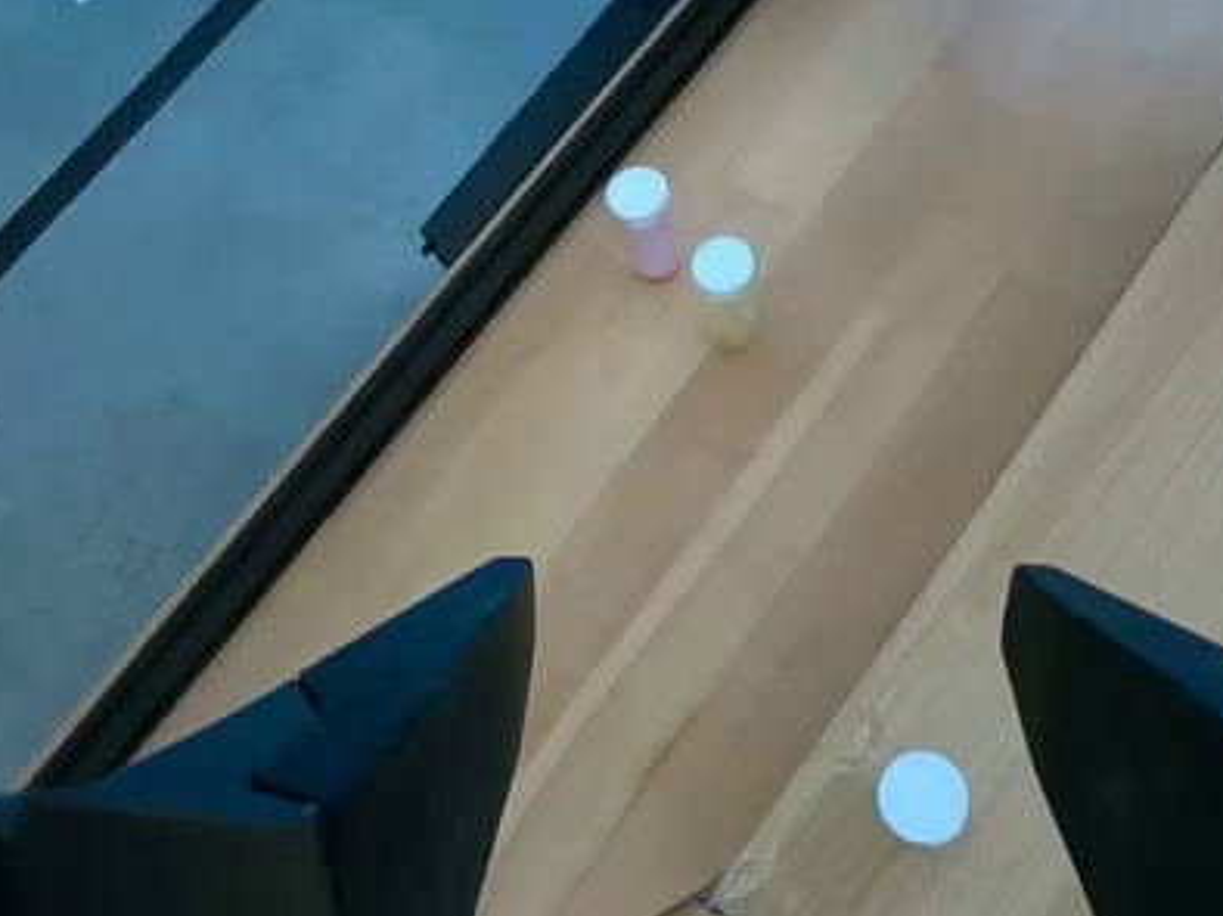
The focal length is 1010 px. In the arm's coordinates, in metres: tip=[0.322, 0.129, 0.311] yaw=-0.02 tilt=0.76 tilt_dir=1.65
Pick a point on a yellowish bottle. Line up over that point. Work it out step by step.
Yellowish bottle: pixel (724, 290)
Where the gripper would land: (789, 798)
Error right in the image ~ -0.019 m
Error up in the image ~ 0.198 m
Image right, in the arm's axes = (cos(yaw), sin(yaw)) = (cos(-0.02), sin(-0.02)) = (1.000, -0.020)
Image up, in the arm's axes = (-sin(yaw), cos(yaw)) = (0.020, 1.000)
Move = error right * image right + error up * image up = -0.019 * (1.000, -0.020) + 0.198 * (0.020, 1.000) = (-0.015, 0.198) m
New position = tip + move = (0.322, 0.129) + (-0.015, 0.198) = (0.307, 0.327) m
Distance to move = sqrt((-0.015)**2 + 0.198**2) = 0.199 m
Lined up already (within 0.02 m)? 0.199 >= 0.02, so no
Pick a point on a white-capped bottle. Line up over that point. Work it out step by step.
White-capped bottle: pixel (926, 799)
Where the gripper would land: (789, 798)
Error right in the image ~ 0.041 m
Error up in the image ~ -0.004 m
Image right, in the arm's axes = (cos(yaw), sin(yaw)) = (cos(-0.02), sin(-0.02)) = (1.000, -0.020)
Image up, in the arm's axes = (-sin(yaw), cos(yaw)) = (0.020, 1.000)
Move = error right * image right + error up * image up = 0.041 * (1.000, -0.020) + (-0.004) * (0.020, 1.000) = (0.041, -0.005) m
New position = tip + move = (0.322, 0.129) + (0.041, -0.005) = (0.363, 0.124) m
Distance to move = sqrt(0.041**2 + (-0.005)**2) = 0.041 m
Lined up already (within 0.02 m)? 0.041 >= 0.02, so no
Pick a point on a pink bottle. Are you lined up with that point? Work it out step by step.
Pink bottle: pixel (647, 218)
Where the gripper would land: (789, 798)
Error right in the image ~ -0.052 m
Error up in the image ~ 0.238 m
Image right, in the arm's axes = (cos(yaw), sin(yaw)) = (cos(-0.02), sin(-0.02)) = (1.000, -0.020)
Image up, in the arm's axes = (-sin(yaw), cos(yaw)) = (0.020, 1.000)
Move = error right * image right + error up * image up = -0.052 * (1.000, -0.020) + 0.238 * (0.020, 1.000) = (-0.047, 0.239) m
New position = tip + move = (0.322, 0.129) + (-0.047, 0.239) = (0.275, 0.368) m
Distance to move = sqrt((-0.047)**2 + 0.239**2) = 0.244 m
Lined up (within 0.02 m)? 0.244 >= 0.02, so no
